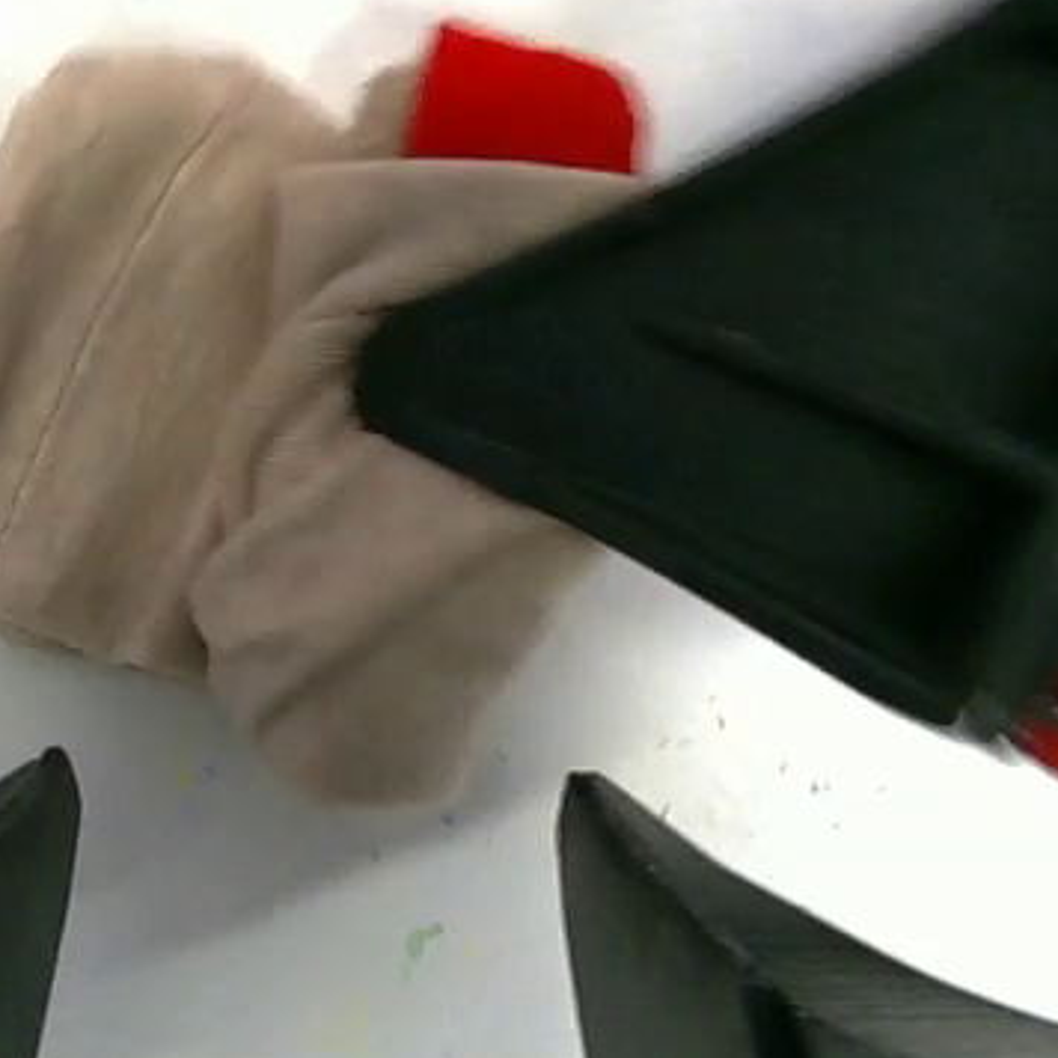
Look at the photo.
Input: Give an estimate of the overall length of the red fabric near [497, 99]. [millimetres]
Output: It's about 25 mm long.
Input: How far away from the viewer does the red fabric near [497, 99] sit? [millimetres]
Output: Its depth is about 133 mm.
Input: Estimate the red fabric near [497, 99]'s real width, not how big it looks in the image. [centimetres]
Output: Probably around 1.3 cm.
